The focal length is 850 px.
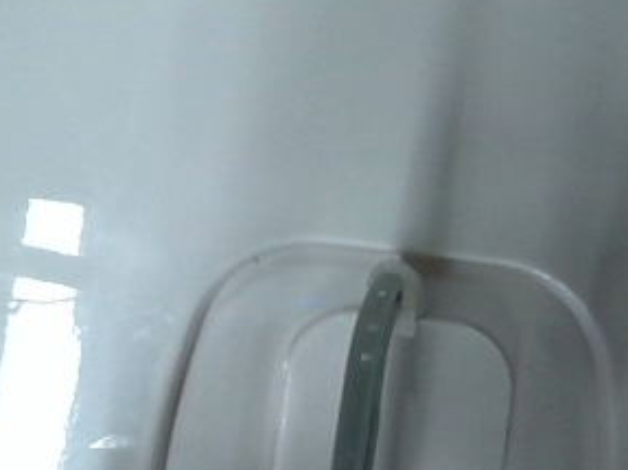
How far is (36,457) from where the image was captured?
192 mm

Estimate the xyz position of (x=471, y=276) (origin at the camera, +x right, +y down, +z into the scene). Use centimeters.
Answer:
(3.6, 1.0, 19.1)

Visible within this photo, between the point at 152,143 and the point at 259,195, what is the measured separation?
26 mm

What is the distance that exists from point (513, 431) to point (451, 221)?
50 millimetres

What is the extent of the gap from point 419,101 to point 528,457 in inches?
3.34

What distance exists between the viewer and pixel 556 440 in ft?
0.62

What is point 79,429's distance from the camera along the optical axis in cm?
19.1

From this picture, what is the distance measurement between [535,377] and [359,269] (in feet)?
0.15

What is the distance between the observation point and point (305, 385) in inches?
7.47

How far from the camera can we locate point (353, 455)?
0.601 feet

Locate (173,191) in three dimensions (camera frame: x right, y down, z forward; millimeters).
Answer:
(-31, -10, 193)

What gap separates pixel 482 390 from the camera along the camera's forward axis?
188 mm

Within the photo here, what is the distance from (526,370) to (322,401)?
4.7 cm

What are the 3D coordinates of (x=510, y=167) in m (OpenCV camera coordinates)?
(0.045, -0.015, 0.191)

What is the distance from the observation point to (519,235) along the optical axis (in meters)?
0.19

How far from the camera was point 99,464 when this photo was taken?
0.19 metres

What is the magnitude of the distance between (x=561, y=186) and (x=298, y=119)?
62 millimetres

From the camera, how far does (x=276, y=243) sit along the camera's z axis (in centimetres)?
19.3
